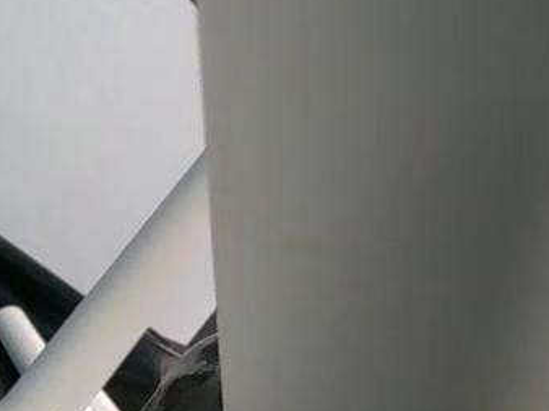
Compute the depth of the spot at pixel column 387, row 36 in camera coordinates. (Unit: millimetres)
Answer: 48 millimetres, roughly.
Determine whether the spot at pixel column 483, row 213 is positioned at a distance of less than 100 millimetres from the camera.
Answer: Yes.
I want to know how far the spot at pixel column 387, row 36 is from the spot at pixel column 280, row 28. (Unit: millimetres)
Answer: Straight line: 8 millimetres.
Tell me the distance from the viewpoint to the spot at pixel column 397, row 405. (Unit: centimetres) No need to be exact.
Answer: The camera is 6 centimetres from the spot at pixel column 397, row 405.
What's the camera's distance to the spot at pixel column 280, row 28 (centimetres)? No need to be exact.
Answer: 5 centimetres or so.
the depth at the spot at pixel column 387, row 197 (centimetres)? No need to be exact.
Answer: Roughly 5 centimetres from the viewpoint.
